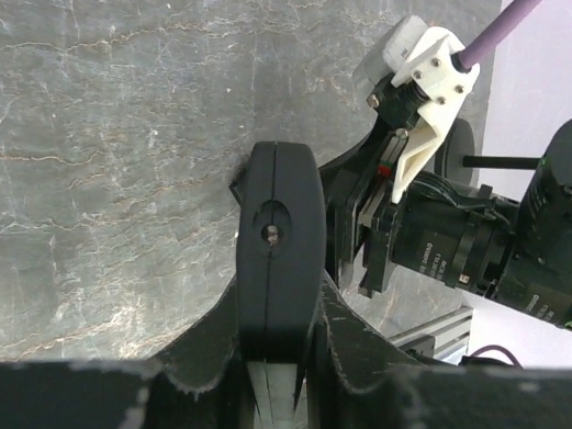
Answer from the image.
The photo places pixel (456, 336) at a depth of 779 mm.
The photo places pixel (45, 281) at a depth of 227 mm.
The photo places pixel (224, 177) at a depth of 313 mm.
The photo places pixel (332, 209) at a depth of 238 mm.
The photo places pixel (158, 138) at a depth of 268 mm.
The photo places pixel (3, 86) at a depth of 202 mm.
In the real scene, pixel (45, 281) and pixel (456, 336) are separated by 702 mm, point to point.
Along the camera's viewing axis, pixel (80, 194) is 235 mm out.
